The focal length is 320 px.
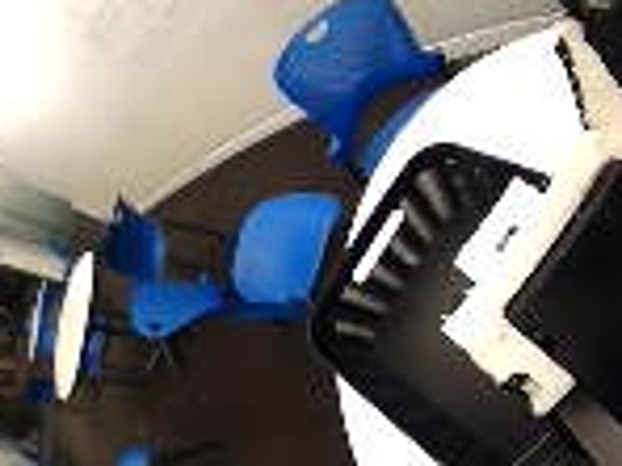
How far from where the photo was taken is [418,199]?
0.42 metres

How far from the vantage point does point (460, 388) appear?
33.7 centimetres

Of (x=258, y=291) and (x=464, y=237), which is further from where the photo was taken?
(x=258, y=291)

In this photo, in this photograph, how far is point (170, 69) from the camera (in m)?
2.18

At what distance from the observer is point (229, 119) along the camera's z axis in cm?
263.1

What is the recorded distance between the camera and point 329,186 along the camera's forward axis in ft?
6.50

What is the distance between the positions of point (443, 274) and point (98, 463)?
4167mm

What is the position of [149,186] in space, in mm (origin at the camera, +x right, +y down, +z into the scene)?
(-1813, -560, 3451)

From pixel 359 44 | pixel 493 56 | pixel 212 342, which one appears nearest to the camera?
pixel 493 56

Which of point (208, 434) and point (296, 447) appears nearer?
point (296, 447)

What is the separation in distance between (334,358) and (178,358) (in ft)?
7.57

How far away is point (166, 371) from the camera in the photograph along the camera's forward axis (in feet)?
7.52

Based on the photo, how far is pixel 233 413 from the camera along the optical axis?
1678 mm

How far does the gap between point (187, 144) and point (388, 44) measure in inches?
95.20

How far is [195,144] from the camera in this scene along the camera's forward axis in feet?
9.51

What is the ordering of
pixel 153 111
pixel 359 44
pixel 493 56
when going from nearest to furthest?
pixel 493 56, pixel 359 44, pixel 153 111

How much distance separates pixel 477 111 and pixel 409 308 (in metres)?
0.38

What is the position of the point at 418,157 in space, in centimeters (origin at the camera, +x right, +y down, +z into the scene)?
(13.0, -9.8, 38.0)

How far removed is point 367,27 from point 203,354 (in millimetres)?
2085

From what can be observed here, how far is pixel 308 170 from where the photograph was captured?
2188mm

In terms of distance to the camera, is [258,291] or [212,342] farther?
[212,342]

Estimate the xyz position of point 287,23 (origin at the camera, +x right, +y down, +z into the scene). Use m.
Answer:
(-0.187, -1.336, 1.865)

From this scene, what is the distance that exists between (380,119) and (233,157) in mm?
1554
